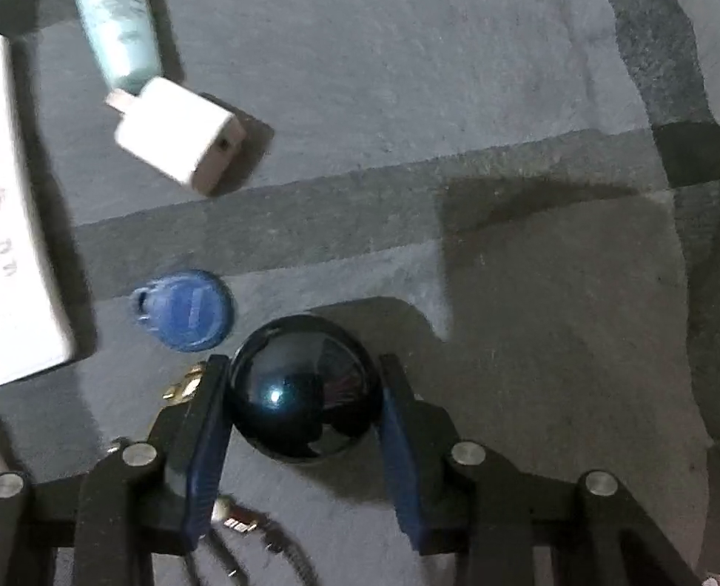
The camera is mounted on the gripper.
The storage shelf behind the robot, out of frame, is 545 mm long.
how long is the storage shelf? The storage shelf is 545 mm long.
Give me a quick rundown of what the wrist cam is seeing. Two dark gripper jaws are closed around a shiny black sphere above a grey surface with darker bands. A blue tag, a white plug-like block and part of a pale blue object lie further up, with a white item at the left edge. Some metallic bits and a cord or chain are partly hidden near the left jaw.
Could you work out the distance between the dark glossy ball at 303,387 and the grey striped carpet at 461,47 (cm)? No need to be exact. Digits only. 13
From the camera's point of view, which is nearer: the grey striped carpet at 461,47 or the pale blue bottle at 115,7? pale blue bottle
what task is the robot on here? Grasping a round object
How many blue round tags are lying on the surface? There is one blue round tag.
